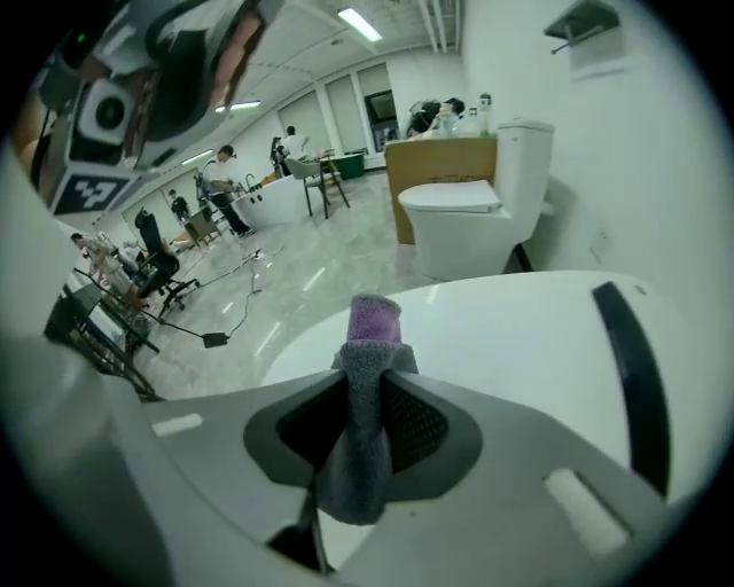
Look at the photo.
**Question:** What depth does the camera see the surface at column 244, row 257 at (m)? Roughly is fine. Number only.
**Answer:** 1.72

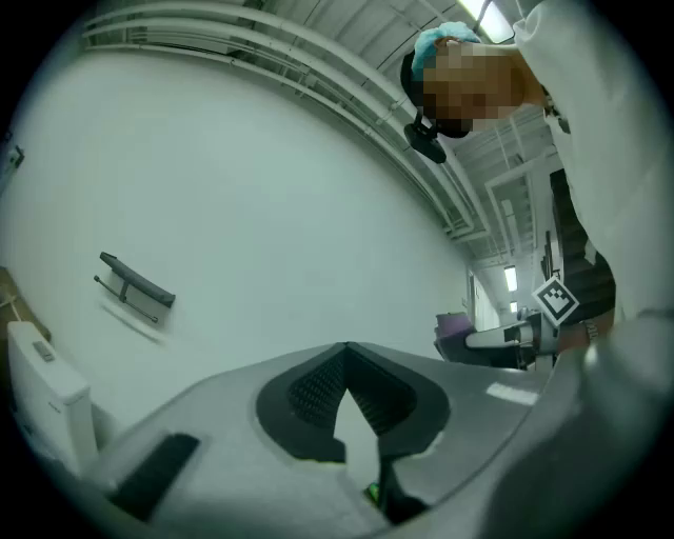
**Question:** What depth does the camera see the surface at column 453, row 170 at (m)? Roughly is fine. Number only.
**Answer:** 1.11

